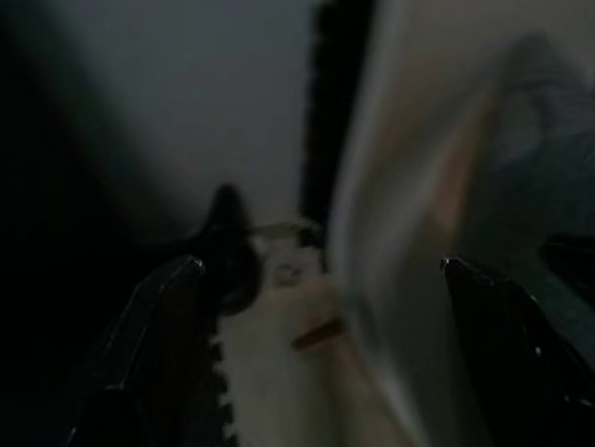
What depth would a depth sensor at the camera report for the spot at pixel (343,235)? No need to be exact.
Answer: around 41 cm
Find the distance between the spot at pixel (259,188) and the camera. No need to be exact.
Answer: around 85 cm
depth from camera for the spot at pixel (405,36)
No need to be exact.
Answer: around 32 cm
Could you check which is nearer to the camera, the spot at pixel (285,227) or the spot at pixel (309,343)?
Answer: the spot at pixel (309,343)
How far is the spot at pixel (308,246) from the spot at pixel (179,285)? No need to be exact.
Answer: around 93 cm
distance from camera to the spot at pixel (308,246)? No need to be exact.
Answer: around 102 cm
